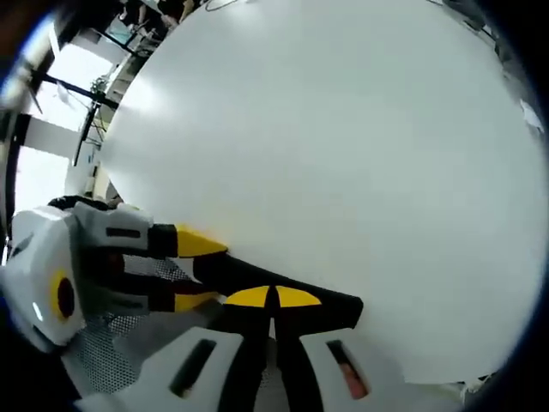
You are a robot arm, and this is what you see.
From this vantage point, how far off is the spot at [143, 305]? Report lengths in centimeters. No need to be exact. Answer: 10 centimeters.
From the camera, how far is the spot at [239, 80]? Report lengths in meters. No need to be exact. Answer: 0.18 meters.
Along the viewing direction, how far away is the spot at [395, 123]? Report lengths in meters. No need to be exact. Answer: 0.12 meters.
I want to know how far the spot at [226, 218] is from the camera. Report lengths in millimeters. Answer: 167 millimeters.
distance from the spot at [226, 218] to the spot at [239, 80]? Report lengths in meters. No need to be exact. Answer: 0.17 meters.
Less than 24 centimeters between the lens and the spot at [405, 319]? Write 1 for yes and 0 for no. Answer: 1
